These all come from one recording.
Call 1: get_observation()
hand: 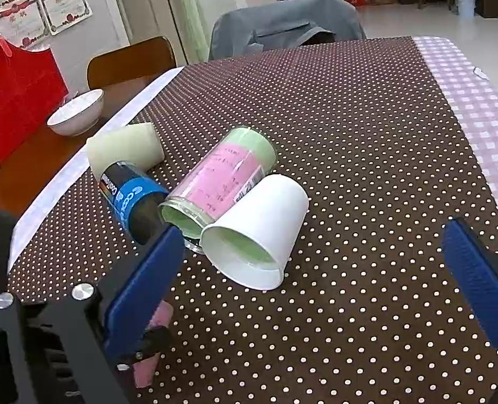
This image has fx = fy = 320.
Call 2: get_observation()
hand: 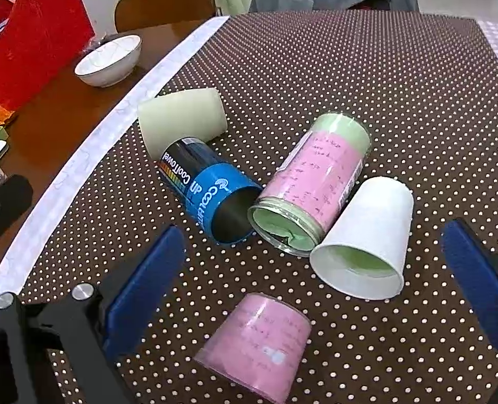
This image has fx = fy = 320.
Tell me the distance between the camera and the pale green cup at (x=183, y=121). 36.8 centimetres
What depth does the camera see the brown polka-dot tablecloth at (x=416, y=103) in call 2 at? 37.4 centimetres
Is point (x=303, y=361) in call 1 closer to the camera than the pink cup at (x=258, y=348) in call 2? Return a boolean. False
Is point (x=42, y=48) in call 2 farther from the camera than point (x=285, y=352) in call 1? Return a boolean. True
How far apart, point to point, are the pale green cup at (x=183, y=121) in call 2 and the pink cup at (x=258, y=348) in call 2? 27.0 centimetres
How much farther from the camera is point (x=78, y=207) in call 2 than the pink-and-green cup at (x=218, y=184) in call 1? 10.2 centimetres
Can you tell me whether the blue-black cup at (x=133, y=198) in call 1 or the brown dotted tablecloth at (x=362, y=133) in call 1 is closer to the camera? The blue-black cup
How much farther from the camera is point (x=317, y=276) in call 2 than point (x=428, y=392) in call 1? 11.0 centimetres
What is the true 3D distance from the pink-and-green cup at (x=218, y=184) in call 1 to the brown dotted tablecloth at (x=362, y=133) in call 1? 20.4 centimetres
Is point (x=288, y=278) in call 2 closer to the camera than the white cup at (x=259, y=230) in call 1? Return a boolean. False
